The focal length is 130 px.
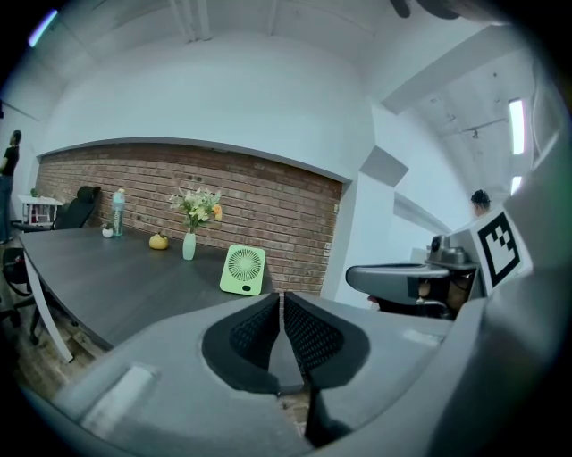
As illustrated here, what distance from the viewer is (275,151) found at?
796 mm

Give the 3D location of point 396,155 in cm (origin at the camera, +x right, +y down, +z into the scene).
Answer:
(81.3, -50.8, 74.0)

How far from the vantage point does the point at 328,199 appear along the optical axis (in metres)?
1.03

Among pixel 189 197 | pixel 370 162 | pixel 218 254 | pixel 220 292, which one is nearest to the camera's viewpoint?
pixel 220 292

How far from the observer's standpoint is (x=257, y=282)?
0.42 metres

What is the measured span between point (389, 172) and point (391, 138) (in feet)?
0.84

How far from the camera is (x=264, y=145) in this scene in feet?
2.55

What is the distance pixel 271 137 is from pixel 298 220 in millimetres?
605

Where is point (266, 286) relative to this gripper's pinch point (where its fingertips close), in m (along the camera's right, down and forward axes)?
(-0.074, 0.183, 0.391)

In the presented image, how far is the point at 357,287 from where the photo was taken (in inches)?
4.24

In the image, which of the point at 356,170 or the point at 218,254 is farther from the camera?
the point at 356,170

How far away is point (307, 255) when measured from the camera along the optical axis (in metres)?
1.01

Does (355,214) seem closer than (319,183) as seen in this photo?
Yes

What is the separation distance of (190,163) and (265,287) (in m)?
0.96

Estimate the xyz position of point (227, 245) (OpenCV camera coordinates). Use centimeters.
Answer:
(-38.6, 13.2, 88.6)

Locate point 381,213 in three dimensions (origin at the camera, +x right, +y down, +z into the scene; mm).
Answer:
(752, -94, 907)

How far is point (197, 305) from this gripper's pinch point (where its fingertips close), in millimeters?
329

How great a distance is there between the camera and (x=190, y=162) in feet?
2.64

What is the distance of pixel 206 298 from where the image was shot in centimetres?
32.7

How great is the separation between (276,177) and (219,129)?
504mm

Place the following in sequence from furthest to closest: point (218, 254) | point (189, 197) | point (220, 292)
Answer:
point (218, 254) → point (189, 197) → point (220, 292)

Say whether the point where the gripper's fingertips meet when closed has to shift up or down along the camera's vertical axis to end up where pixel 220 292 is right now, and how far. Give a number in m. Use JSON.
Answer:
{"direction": "down", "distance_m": 0.159}

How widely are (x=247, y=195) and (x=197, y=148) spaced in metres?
0.53

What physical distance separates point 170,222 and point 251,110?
38.11 inches

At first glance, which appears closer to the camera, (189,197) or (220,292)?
(220,292)

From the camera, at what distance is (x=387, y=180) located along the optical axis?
2.942 ft

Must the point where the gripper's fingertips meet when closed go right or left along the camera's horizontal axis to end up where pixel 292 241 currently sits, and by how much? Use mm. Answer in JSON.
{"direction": "right", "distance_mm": 59}
